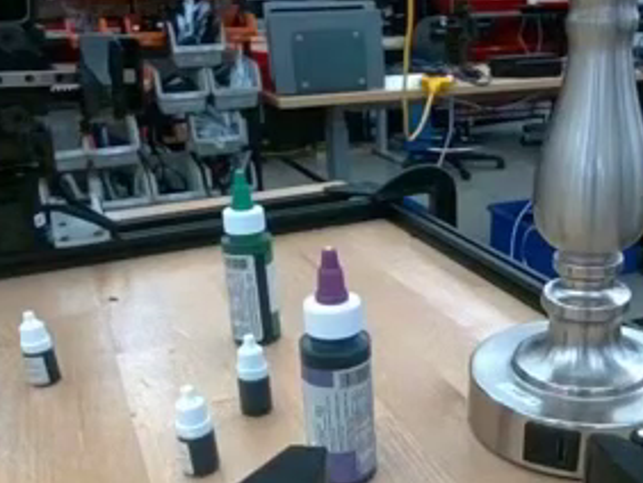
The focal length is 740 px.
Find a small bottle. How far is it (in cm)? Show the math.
Position in the image: (336, 340)
Edge pixels: (300, 369), (371, 366)
Size in pixels = sqrt((371 - 300)**2 + (369 - 366)**2) = 71 px
Real size ~ 3.3 cm
Depth = focal length * real size / size in pixels = 740 * 3.3 / 71 = 34.4 cm
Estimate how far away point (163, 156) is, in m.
2.29
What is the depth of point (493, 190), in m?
3.60
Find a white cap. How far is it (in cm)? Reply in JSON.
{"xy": [194, 422], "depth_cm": 37.2}
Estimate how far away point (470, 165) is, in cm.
387.9
